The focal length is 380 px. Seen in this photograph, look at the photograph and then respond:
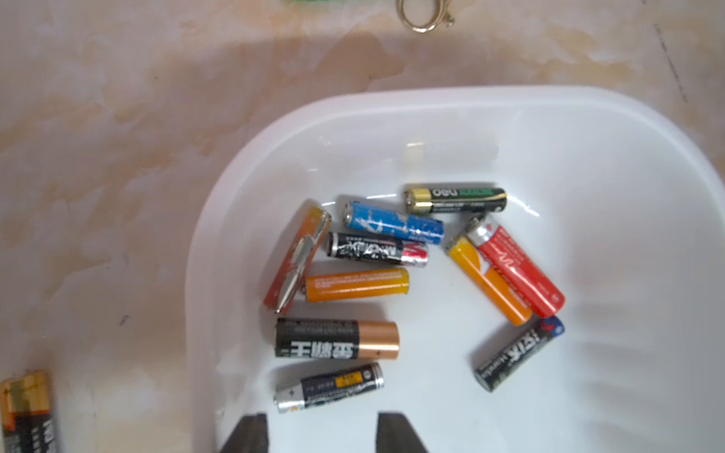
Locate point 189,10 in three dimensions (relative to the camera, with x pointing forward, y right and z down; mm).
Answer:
(162, -79, -92)

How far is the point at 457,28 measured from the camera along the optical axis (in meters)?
0.19

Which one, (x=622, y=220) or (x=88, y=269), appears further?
(x=622, y=220)

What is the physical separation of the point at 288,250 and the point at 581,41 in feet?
0.60

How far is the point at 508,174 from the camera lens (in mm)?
179

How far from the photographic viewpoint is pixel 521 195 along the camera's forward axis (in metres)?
0.19

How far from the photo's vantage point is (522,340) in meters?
0.17

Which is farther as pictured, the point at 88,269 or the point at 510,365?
the point at 510,365

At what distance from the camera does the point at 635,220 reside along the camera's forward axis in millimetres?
162

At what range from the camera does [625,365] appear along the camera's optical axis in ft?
0.55

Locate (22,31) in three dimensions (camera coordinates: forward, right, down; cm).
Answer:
(14.3, -14.5, -7.8)

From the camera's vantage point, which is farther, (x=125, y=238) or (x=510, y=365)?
(x=510, y=365)

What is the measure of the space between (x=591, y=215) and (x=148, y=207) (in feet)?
0.62

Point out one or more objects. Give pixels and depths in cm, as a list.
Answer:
- white tray (650, 122): 13.4 cm
- storage box (590, 162): 16.0 cm

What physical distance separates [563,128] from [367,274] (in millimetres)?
88

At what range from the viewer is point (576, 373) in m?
0.18

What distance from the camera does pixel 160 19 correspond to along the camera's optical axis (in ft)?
0.52

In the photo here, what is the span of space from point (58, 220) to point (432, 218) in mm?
157
